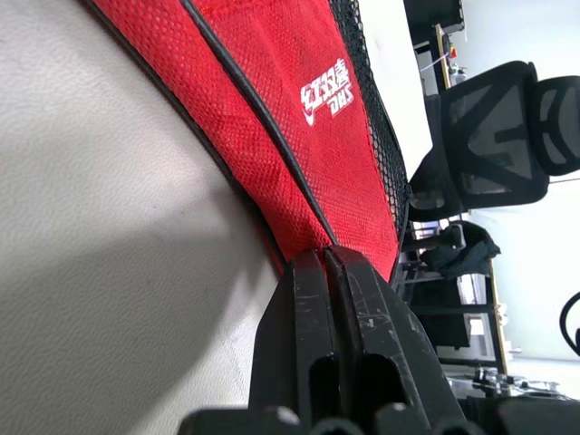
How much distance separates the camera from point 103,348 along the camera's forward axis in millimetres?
70

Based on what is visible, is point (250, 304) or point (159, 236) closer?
point (159, 236)

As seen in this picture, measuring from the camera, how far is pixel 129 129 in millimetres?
80

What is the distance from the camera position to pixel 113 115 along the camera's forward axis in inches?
3.01

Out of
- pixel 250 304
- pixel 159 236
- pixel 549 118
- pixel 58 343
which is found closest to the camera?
pixel 58 343

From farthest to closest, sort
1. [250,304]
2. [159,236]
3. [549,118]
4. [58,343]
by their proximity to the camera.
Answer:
[549,118]
[250,304]
[159,236]
[58,343]

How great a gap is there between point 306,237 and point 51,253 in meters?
0.064

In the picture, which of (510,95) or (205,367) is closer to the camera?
(205,367)

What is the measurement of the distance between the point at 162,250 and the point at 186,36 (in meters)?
0.048

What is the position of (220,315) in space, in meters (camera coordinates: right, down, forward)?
(-0.020, 0.027, 0.101)

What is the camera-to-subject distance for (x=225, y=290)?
0.102 m

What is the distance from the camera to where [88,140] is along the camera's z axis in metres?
0.072

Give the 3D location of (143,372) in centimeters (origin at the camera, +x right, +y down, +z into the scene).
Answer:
(-3.3, 3.4, 7.8)

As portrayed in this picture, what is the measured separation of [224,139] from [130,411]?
0.065 metres

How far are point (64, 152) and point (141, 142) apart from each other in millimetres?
17

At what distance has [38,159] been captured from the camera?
6.4 cm

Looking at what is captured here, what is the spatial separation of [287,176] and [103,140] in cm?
4.5

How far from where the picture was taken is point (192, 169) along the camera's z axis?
0.093m

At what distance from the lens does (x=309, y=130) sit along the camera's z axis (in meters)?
0.106

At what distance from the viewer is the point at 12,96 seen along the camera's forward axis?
62 millimetres

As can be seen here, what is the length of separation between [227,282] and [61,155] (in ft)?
0.175

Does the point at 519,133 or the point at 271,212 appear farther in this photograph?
the point at 519,133

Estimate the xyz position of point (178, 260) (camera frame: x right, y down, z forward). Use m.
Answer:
(-0.028, 0.010, 0.088)
